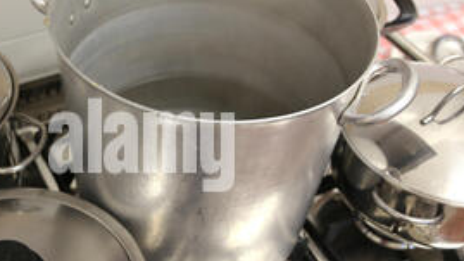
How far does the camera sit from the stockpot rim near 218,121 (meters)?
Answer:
Around 0.831 m
